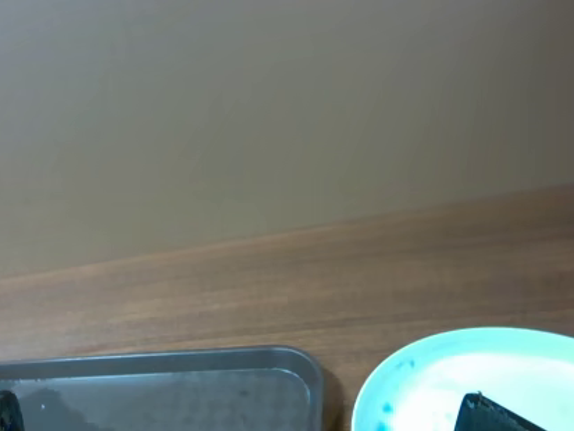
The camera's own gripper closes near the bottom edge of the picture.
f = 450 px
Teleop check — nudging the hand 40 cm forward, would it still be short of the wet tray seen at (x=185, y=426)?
no
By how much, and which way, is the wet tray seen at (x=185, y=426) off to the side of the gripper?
For the wet tray seen at (x=185, y=426): 1.7 in left.
